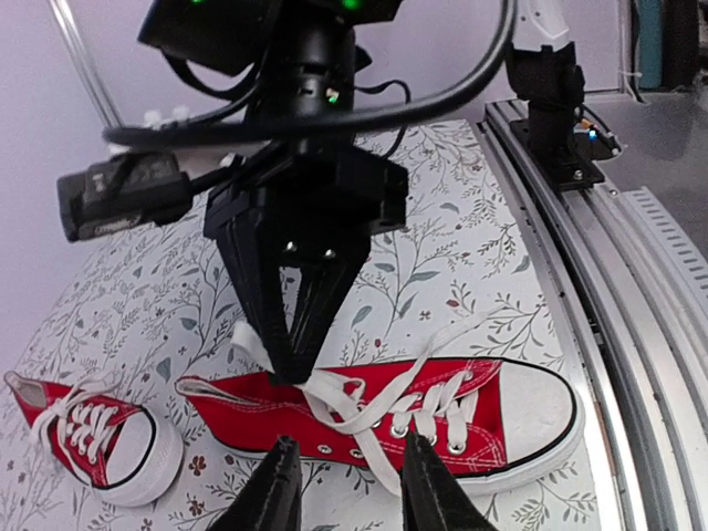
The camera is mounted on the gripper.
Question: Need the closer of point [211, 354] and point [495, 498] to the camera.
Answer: point [495, 498]

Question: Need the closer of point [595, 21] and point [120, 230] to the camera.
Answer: point [120, 230]

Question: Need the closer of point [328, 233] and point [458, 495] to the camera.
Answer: point [458, 495]

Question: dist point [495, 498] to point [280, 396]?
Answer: 148 mm

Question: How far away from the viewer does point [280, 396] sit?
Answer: 229 mm

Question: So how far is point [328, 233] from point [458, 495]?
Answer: 127 mm

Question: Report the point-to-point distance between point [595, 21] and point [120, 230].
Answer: 746 mm

